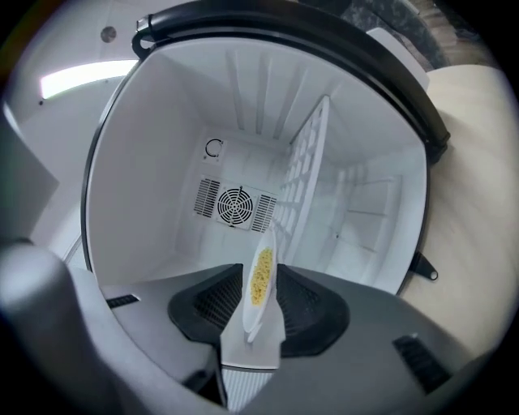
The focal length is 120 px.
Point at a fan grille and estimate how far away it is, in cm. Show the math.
Position in the image: (235, 202)
Endpoints: (232, 189), (237, 224)
Apparent span = √((237 − 232)² + (224 − 189)²) = 35 px
Real span ≈ 8.1 cm
Depth = focal length × real span / apparent span = 120 × 8.1 / 35 = 27.8 cm
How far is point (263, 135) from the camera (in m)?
0.26
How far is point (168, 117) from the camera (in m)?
0.15
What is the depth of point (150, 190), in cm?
16.7
